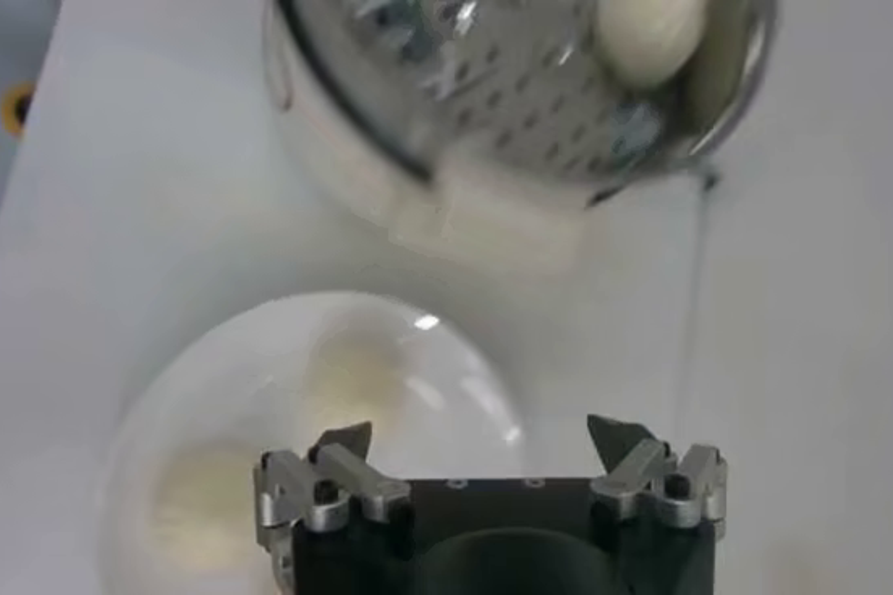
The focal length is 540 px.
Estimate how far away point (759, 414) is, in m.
0.516
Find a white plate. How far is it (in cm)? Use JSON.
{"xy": [225, 408], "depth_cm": 38.2}
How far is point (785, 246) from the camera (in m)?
0.559
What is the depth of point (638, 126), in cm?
34.9
